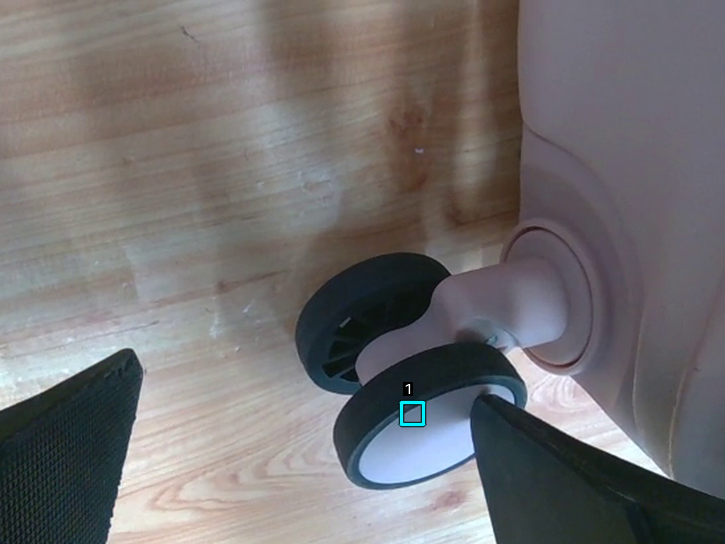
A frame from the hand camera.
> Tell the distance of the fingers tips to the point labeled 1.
0.028 metres
